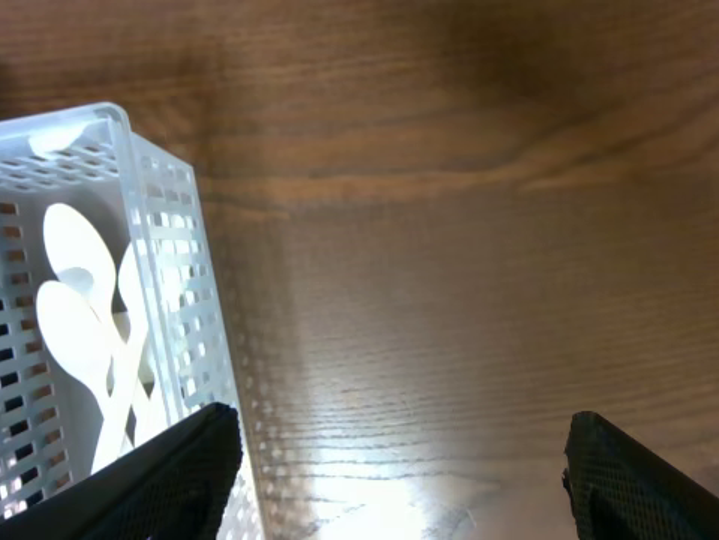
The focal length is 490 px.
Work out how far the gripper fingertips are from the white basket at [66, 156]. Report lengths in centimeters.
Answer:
about 23.3 cm
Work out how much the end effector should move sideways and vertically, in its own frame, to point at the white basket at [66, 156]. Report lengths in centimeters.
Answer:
16.4 cm to the left and 2.3 cm up
